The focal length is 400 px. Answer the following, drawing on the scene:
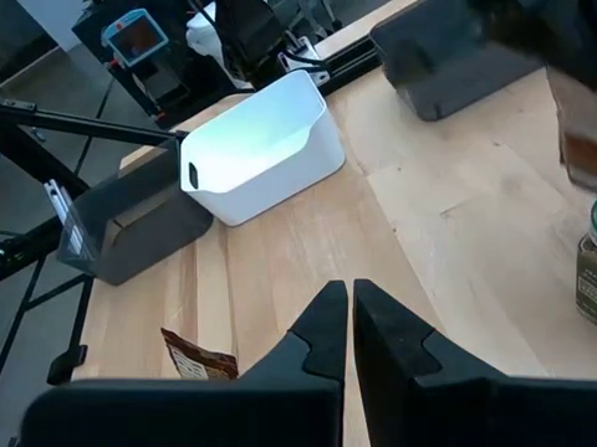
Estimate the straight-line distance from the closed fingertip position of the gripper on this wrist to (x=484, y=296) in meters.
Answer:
0.250

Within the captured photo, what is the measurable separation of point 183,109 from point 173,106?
0.067 m

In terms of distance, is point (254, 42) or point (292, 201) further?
point (254, 42)

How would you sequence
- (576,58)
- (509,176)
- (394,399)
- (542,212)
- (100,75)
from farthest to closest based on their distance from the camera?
(100,75) > (509,176) > (542,212) > (576,58) > (394,399)

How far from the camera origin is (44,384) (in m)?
1.830

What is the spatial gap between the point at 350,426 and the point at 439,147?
298 mm

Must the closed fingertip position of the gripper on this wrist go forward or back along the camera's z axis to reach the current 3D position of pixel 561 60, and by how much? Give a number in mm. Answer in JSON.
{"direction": "forward", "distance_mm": 107}

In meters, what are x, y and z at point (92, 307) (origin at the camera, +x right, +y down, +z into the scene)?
(-0.283, 0.116, 0.559)

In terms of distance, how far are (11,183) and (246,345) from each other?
427.2 cm

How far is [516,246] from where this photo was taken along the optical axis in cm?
32.8

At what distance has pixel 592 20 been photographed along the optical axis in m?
0.205

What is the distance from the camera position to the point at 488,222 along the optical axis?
35.4cm

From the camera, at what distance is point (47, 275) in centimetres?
247.0

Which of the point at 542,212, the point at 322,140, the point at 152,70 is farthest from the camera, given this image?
the point at 152,70

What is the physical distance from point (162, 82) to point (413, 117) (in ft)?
7.922

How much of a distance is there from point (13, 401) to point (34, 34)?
4.767m

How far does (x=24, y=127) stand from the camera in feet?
1.897

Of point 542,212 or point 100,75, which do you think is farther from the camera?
point 100,75

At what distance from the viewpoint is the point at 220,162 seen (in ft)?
1.875

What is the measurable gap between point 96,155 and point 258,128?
3159 mm

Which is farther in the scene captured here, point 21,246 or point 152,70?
point 152,70

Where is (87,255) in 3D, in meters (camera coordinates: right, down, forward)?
(-0.280, 0.042, 0.540)

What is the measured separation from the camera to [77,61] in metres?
5.224

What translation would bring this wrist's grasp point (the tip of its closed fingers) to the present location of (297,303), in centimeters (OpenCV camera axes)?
(-1.4, 6.0, 28.9)

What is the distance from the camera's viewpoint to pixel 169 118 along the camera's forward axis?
8.718 feet

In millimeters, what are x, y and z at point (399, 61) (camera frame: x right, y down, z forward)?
(114, -183, 452)

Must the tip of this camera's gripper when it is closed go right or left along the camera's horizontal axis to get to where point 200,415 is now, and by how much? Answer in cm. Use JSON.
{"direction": "left", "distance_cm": 2.2}
